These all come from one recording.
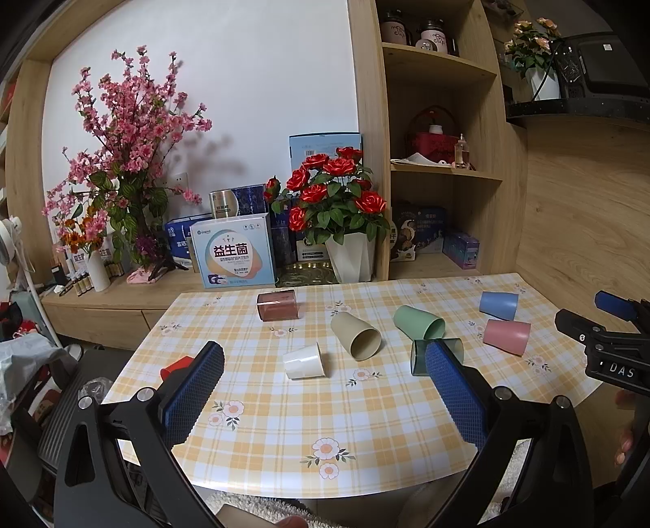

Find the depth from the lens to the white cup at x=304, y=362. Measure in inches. Roughly 16.2 inches
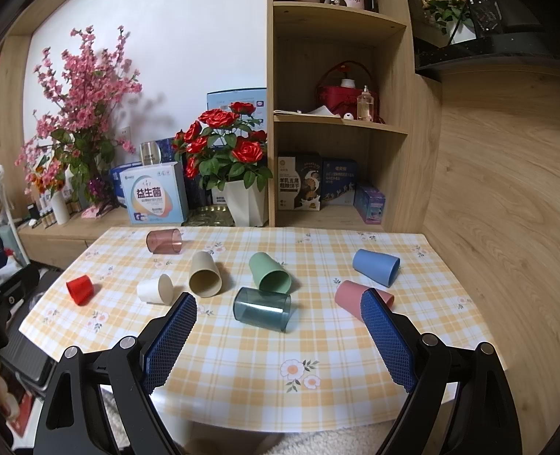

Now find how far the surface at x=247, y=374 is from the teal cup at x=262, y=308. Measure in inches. Roughly 4.6 inches
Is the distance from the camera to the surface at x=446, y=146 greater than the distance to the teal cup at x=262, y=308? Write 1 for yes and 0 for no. 1
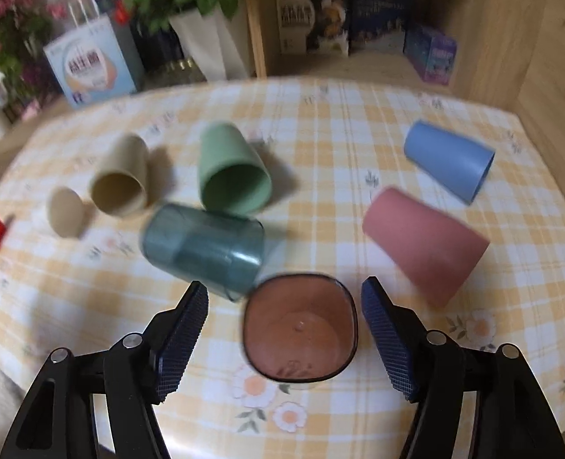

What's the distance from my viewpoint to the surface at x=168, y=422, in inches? Roughly 7.0 inches
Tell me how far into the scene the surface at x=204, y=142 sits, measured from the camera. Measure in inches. Roughly 11.4 inches
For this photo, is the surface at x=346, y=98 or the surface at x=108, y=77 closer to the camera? The surface at x=346, y=98
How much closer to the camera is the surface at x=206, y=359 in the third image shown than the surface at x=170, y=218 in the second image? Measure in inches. 24.9 inches
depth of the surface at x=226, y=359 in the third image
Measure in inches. Roughly 8.3 inches
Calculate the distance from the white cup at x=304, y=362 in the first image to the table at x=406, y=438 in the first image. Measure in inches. Roughly 8.5 inches
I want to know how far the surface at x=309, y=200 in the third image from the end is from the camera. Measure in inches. Roughly 23.7 inches
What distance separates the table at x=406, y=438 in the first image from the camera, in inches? Roughly 11.8 inches
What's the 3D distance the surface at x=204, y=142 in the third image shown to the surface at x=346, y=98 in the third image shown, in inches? Roughly 10.4 inches
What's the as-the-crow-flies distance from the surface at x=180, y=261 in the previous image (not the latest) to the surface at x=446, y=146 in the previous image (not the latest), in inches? Roughly 34.2 inches
